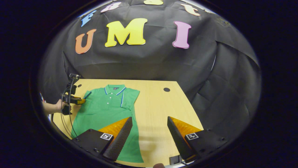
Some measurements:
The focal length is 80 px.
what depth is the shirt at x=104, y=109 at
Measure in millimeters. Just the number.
360
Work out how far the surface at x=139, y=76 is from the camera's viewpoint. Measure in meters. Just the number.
0.667
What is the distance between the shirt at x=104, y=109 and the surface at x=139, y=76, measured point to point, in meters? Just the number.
0.437
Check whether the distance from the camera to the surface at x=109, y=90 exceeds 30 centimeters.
Yes
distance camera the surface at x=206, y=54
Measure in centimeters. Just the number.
48.6
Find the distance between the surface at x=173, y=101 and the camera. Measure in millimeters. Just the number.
468
